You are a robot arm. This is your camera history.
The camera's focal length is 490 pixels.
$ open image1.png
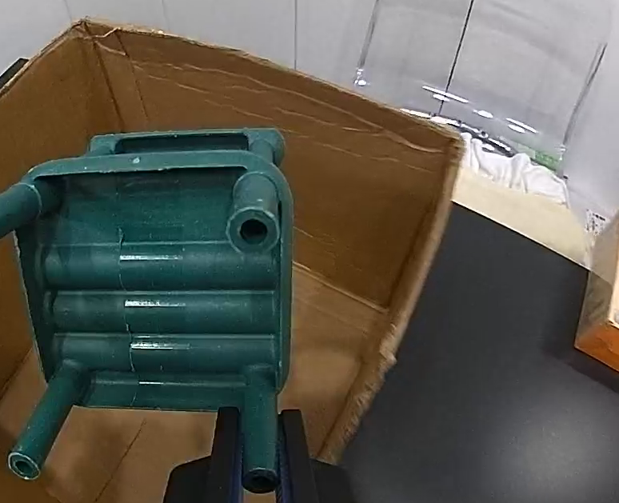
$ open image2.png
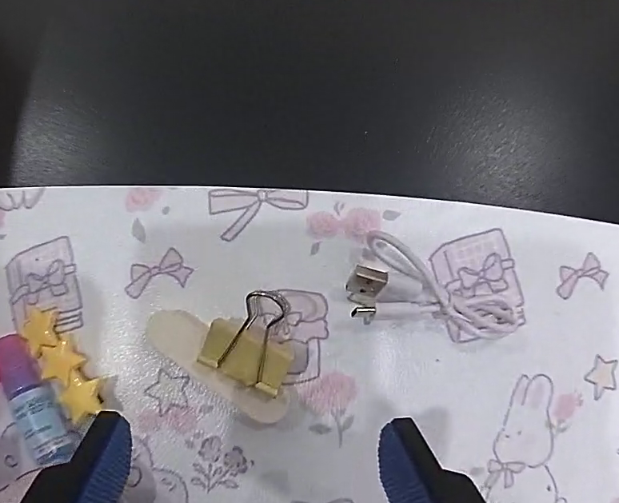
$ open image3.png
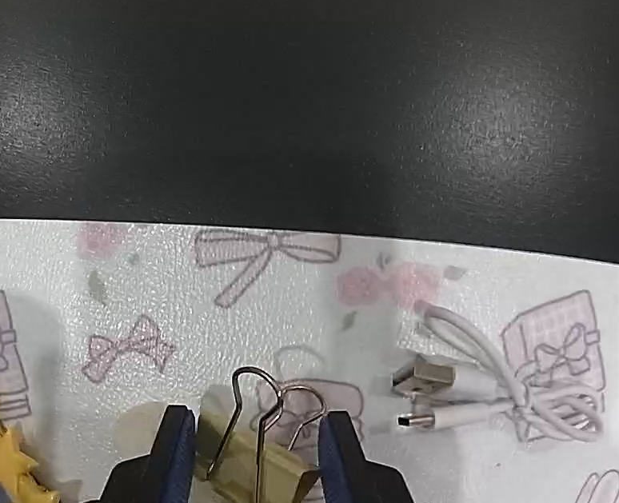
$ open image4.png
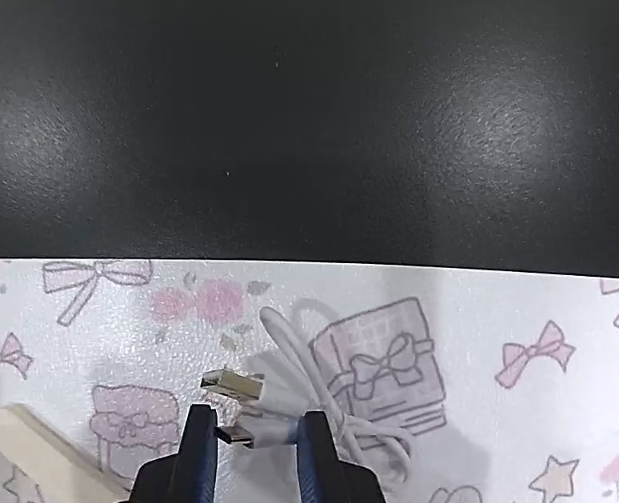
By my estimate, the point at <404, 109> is 16 cm from the camera.
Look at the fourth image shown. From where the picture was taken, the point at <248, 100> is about 16 cm away.
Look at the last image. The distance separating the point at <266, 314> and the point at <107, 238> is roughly 6 cm.
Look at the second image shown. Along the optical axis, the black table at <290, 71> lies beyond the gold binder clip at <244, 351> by 4 cm.
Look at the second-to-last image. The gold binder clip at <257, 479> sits 13 cm from the camera.
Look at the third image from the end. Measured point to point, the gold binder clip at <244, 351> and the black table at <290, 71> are 13 cm apart.
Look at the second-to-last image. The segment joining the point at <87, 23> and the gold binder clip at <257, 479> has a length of 16 cm.
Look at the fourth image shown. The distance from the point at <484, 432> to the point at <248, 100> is 13 cm.
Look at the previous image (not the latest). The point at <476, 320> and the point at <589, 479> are 7 cm apart.
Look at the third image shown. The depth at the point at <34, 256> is 14 cm.
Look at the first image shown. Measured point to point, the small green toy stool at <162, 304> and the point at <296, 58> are 136 cm apart.
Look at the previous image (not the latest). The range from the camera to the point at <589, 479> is 14 cm.
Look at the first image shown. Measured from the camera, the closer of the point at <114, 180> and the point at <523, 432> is the point at <114, 180>.
